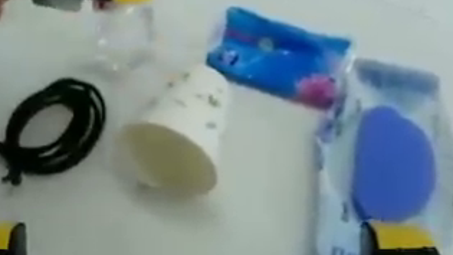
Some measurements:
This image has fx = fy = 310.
Q: If you widened the canvas to add room next to the blue packet at (275, 56) on the side away from the paper cup at (173, 143), which edge would you extend, right or left?
A: right
Q: Would pushing the blue packet at (275, 56) to the right, as seen from the camera, move it toward the paper cup at (173, 143)?
A: no
